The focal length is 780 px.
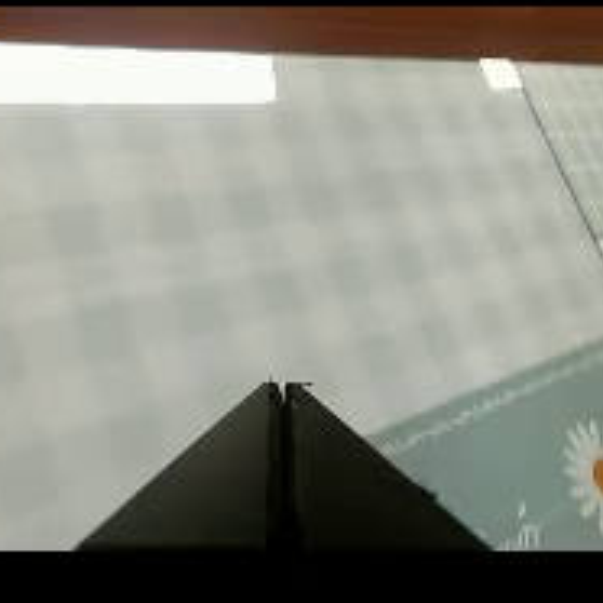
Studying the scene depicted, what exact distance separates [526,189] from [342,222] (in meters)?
0.279

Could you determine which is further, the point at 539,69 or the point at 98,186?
the point at 539,69

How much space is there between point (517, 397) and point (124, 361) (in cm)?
38.3

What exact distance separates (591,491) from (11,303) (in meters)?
0.549

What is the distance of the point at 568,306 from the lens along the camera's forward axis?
0.825 meters

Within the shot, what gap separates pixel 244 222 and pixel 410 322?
17.5cm

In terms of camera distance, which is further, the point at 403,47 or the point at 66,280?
the point at 403,47

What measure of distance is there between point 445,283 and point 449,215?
78 millimetres

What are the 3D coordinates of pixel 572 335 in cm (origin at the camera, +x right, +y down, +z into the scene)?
(28.0, 3.5, 80.9)

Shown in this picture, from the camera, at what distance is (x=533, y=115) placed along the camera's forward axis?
0.921 m

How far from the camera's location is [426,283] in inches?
28.19

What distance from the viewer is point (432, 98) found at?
0.823m

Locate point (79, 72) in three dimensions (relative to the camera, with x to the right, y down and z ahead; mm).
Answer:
(-168, -173, 585)

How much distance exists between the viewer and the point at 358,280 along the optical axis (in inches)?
26.41

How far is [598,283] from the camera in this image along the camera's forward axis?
2.854 feet

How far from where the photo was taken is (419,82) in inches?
32.29

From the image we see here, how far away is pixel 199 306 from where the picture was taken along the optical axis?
22.56 inches

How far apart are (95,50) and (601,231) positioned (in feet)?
1.989

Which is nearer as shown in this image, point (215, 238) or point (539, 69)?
point (215, 238)

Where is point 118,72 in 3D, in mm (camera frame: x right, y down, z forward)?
(-143, -179, 606)

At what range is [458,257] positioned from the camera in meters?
0.753
